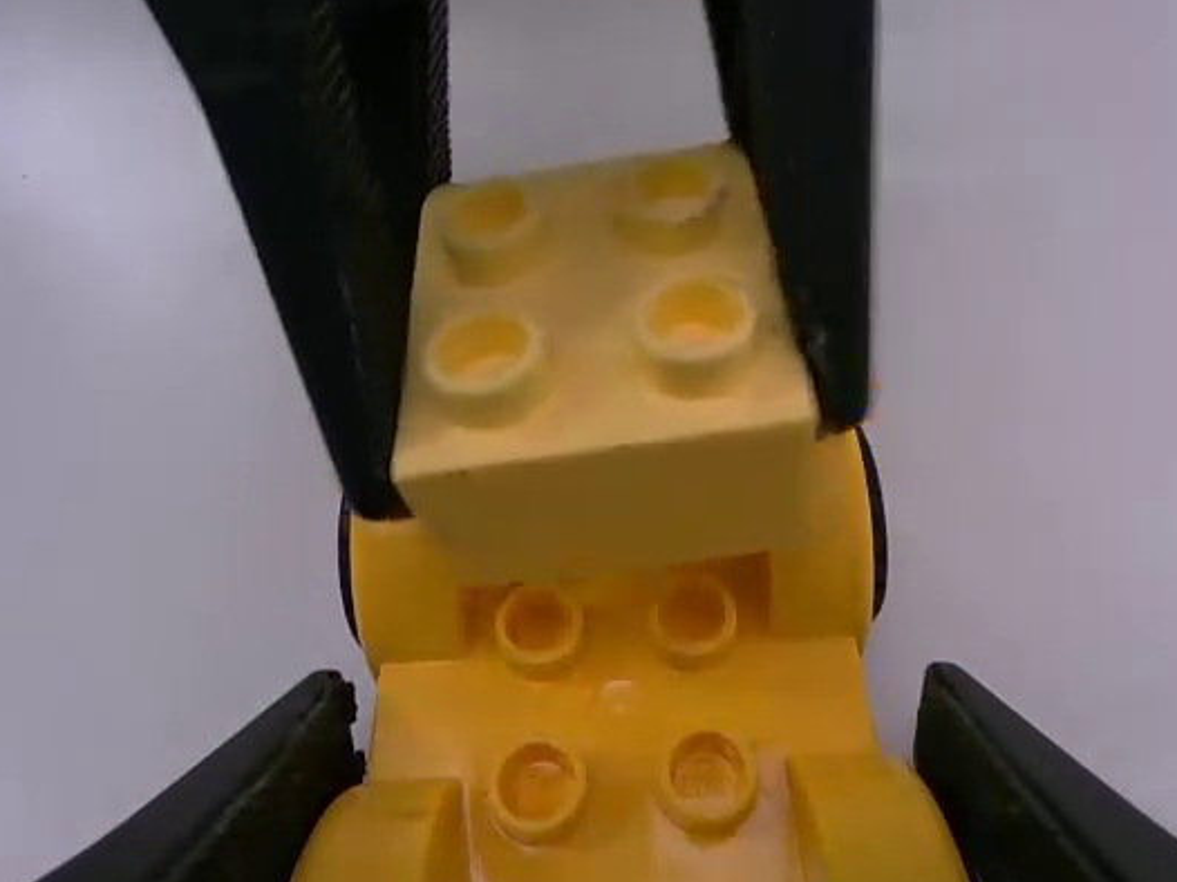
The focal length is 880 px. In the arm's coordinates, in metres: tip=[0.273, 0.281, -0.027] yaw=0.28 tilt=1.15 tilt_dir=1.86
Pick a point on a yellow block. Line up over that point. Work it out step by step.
Yellow block: pixel (609, 401)
Going straight down, the gripper lands at: (640, 721)
Offset right in the image ≈ -0.001 m
Offset up in the image ≈ 0.010 m
Image right, in the arm's axes = (cos(yaw), sin(yaw)) = (cos(0.28), sin(0.28)) = (0.961, 0.276)
Image up, in the arm's axes = (-sin(yaw), cos(yaw)) = (-0.276, 0.961)
Move = offset right × image right + offset up × image up = -0.001 × (0.961, 0.276) + 0.010 × (-0.276, 0.961) = (-0.004, 0.009) m
Goal = tip + move = (0.273, 0.281) + (-0.004, 0.009) = (0.269, 0.290) m
Distance to move = √((-0.004)² + 0.009²) = 0.010 m
Lined up before the move (within 0.02 m)? 0.010 < 0.02, so yes
